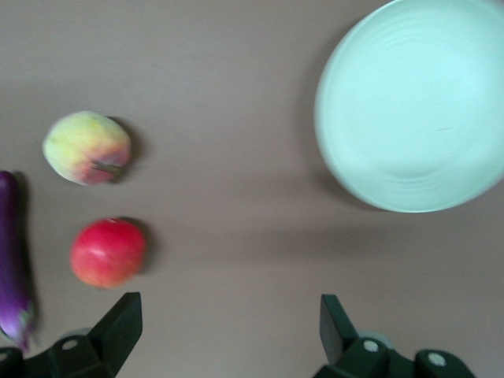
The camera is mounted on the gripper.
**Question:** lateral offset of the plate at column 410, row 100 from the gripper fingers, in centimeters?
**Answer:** right: 18.8cm

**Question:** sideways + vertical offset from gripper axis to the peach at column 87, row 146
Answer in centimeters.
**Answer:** left: 15.3cm; up: 8.7cm

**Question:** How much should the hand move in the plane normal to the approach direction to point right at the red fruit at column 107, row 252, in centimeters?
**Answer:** left: 14.7cm; down: 2.7cm

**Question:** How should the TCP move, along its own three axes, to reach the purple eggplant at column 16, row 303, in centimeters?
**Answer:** left: 28.7cm; down: 10.8cm; forward: 21.0cm

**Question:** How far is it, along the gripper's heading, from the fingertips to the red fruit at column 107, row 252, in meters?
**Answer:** 0.165m

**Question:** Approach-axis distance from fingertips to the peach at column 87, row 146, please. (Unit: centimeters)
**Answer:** 14.9cm

